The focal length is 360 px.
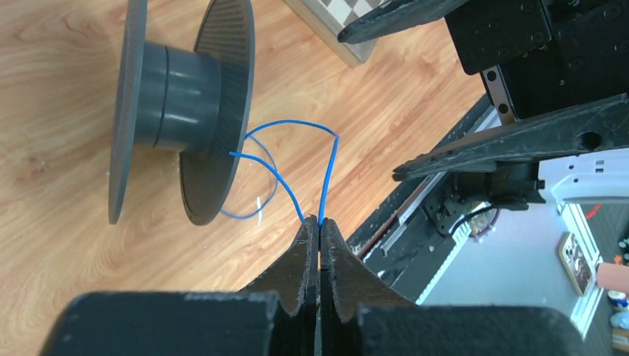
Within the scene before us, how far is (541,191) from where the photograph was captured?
1.589 feet

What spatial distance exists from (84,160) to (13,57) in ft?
0.34

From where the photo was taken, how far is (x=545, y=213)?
761 millimetres

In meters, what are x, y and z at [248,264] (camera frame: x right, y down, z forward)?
(-0.076, 0.100, 0.416)

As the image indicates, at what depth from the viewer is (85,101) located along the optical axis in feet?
1.13

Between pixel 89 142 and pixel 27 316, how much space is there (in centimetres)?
15.9

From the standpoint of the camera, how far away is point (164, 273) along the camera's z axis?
1.214ft

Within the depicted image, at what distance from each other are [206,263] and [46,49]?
254 mm

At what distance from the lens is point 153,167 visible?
1.222ft

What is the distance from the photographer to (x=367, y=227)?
51.4cm

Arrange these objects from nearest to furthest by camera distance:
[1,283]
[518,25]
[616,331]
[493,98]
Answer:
[518,25] < [493,98] < [1,283] < [616,331]

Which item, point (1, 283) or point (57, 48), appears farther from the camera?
point (57, 48)

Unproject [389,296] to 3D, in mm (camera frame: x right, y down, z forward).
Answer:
(16, 25, 77)

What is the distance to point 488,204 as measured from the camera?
0.64m

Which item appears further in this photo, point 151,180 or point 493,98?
point 151,180

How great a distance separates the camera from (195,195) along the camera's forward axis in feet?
0.98

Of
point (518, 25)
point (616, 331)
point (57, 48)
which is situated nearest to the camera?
point (518, 25)

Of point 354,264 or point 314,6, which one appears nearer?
point 354,264

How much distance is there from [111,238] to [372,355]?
0.38 metres

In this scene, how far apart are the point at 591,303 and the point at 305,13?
3.045 feet

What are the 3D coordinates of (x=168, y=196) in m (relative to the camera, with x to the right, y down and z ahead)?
(-0.151, 0.019, 0.378)

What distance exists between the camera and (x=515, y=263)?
685 millimetres

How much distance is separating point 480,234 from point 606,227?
288.1 centimetres
